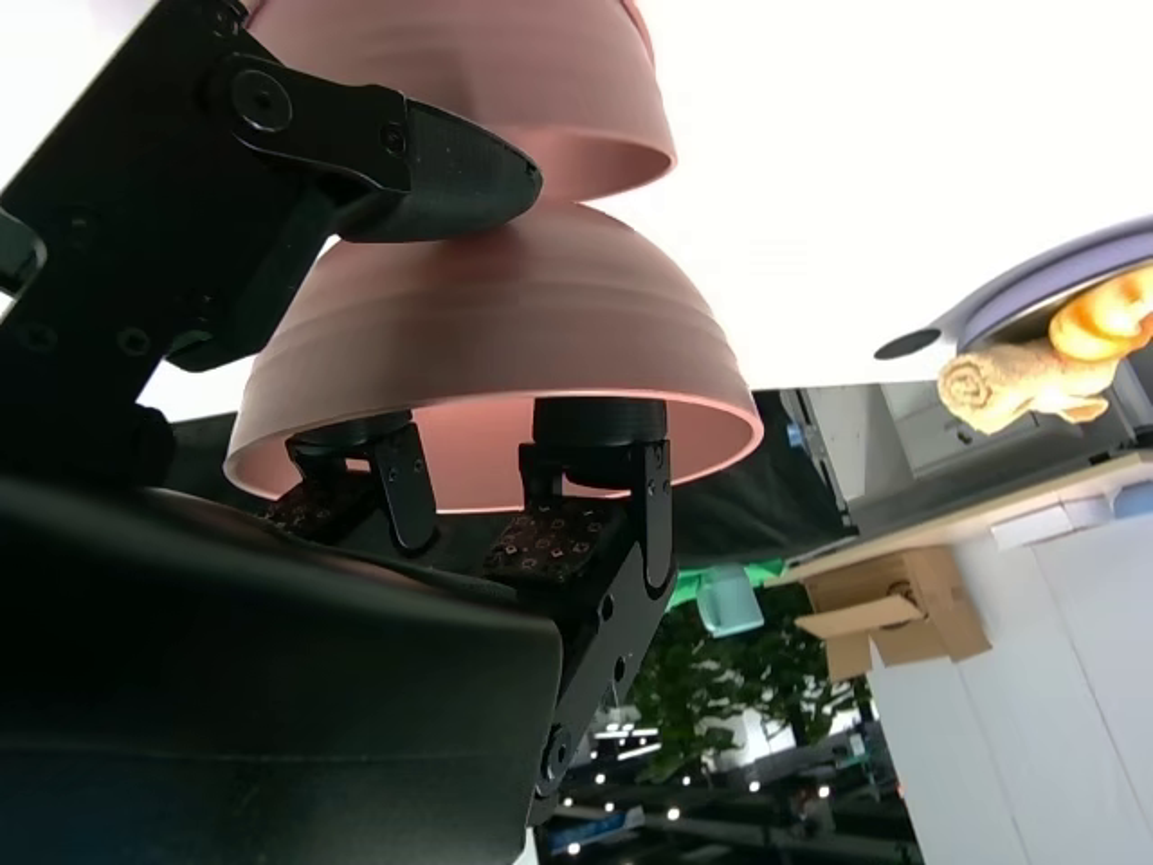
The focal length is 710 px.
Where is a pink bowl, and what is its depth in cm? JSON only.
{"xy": [553, 305], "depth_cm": 11.9}
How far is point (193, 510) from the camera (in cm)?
6.3
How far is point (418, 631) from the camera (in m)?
0.073
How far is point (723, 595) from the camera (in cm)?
99.6
